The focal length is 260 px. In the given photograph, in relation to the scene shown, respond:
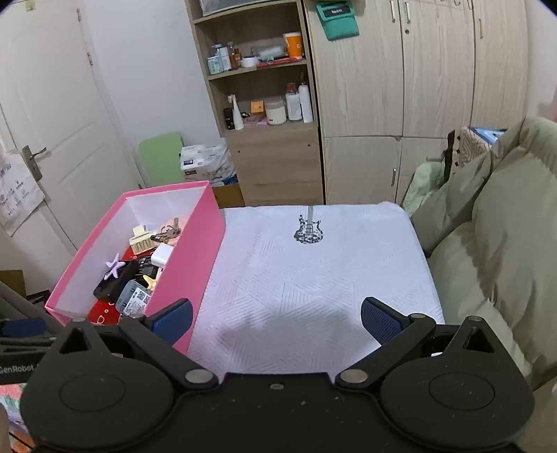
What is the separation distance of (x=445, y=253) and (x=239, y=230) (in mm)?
396

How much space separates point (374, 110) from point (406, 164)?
0.322 m

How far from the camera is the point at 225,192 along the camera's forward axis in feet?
5.172

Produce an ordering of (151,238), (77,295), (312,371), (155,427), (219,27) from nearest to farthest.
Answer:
1. (155,427)
2. (312,371)
3. (77,295)
4. (151,238)
5. (219,27)

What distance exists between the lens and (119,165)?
1.536m

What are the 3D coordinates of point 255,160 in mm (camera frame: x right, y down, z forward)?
(-117, -335, 1300)

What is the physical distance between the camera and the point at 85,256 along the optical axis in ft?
1.153

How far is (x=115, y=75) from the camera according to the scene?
1.269m

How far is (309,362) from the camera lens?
281 mm

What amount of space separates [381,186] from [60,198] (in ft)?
5.632

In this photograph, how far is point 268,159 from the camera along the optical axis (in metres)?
1.285

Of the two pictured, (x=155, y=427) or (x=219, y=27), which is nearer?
(x=155, y=427)

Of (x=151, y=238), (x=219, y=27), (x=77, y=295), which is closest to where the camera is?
(x=77, y=295)

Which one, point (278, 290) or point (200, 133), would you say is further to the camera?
point (200, 133)

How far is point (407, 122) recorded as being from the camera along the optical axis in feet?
3.358

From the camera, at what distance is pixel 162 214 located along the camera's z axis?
1.582 feet

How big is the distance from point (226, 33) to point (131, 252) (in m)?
1.222

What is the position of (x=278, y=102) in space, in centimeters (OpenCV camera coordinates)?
(0.3, -59.2, 115.7)

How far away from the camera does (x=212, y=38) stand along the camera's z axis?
1.049 metres

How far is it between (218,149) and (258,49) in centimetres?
61.9

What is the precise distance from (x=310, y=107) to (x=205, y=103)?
2.237ft

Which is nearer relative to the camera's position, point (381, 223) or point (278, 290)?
point (278, 290)

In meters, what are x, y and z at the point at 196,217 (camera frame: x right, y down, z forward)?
(-0.120, -0.013, 0.373)
